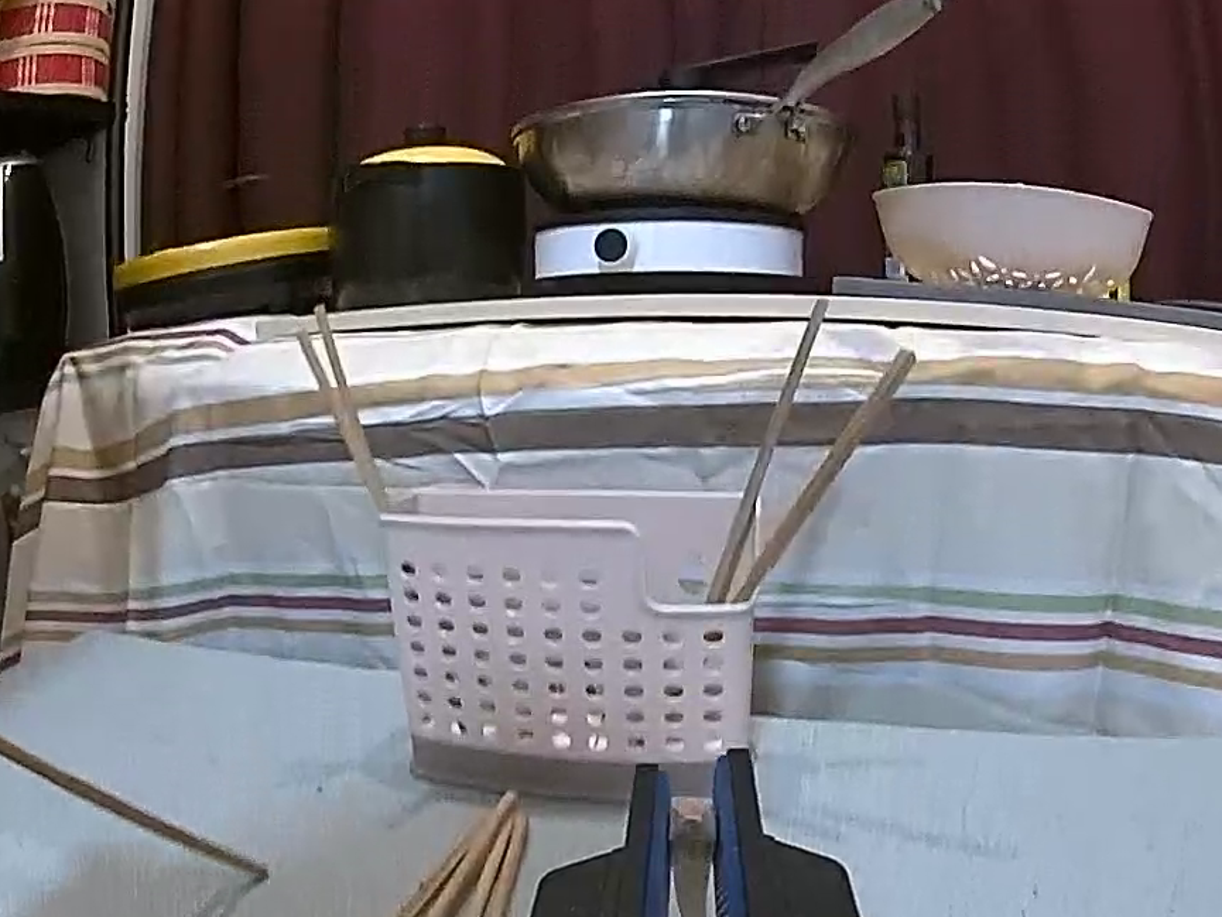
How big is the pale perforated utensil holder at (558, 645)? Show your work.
Physical span ≈ 15.8 cm
Edge pixels: (567, 492), (567, 794)
Span in the image = 794 - 492 = 302 px
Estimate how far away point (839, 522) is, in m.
0.572
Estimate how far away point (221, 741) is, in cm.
47.3
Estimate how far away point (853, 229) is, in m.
1.003
